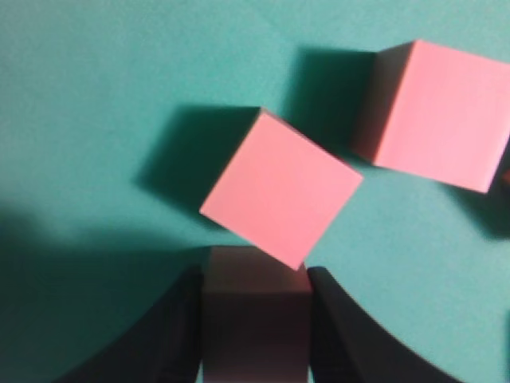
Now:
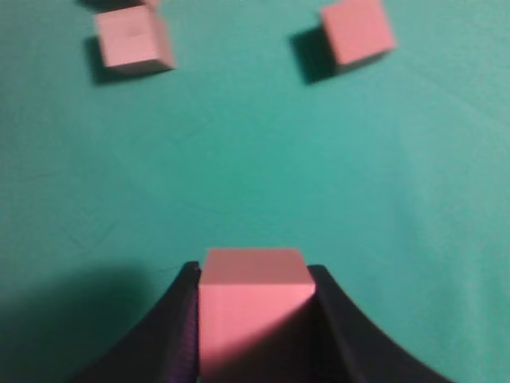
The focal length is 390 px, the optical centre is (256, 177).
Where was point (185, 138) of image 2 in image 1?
out of view
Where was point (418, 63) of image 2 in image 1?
out of view
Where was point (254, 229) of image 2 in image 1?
out of view
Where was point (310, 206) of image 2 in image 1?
out of view
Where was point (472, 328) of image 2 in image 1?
out of view
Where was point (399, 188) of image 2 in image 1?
out of view
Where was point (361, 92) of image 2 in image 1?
out of view
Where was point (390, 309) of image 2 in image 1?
out of view
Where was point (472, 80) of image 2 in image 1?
out of view
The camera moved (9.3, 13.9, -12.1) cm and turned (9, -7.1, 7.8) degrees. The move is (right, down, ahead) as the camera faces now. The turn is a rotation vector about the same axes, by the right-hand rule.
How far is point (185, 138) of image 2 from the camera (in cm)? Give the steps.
Match in image 1: out of view, so can't triangulate
Depth ≈ 25.0 cm
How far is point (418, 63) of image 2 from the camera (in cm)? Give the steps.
Match in image 1: out of view, so can't triangulate
Depth ≈ 23.3 cm
